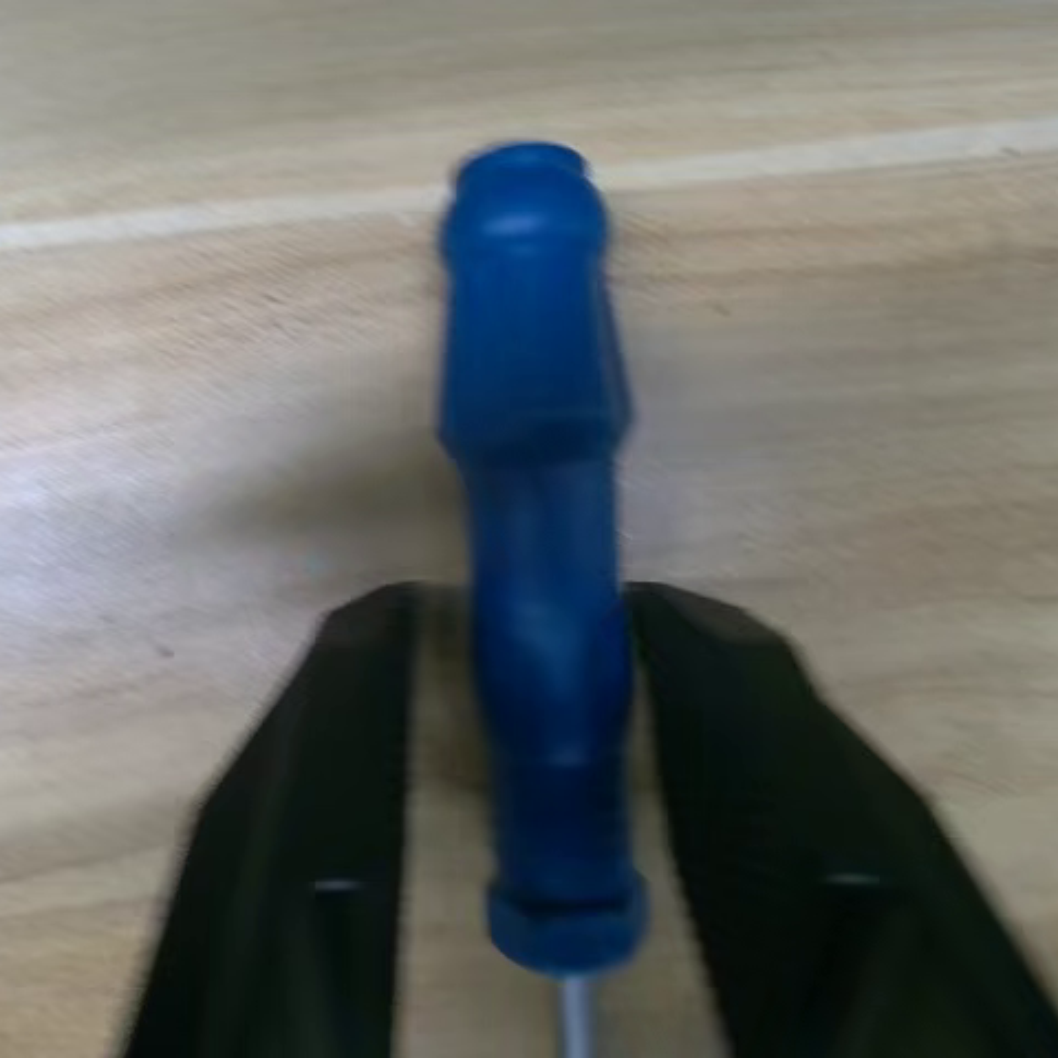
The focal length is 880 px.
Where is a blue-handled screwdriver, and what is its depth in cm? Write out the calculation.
Position in the image: (538, 664)
Edges: (526, 144), (551, 972)
Apparent size = sqrt((551 - 526)^2 + (972 - 144)^2) = 828 px
Actual size ≈ 8.9 cm
Distance from the camera = focal length * actual size / apparent size = 880 * 8.9 / 828 = 9.5 cm
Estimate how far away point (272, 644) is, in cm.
11.0
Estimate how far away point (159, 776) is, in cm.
11.0
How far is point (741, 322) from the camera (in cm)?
11.0
